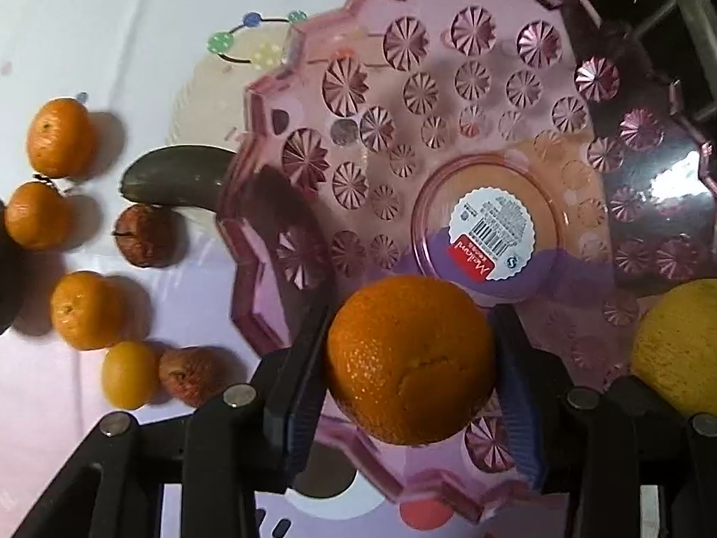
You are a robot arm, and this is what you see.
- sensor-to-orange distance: 9 cm.
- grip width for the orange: 4 cm.
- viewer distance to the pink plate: 25 cm.
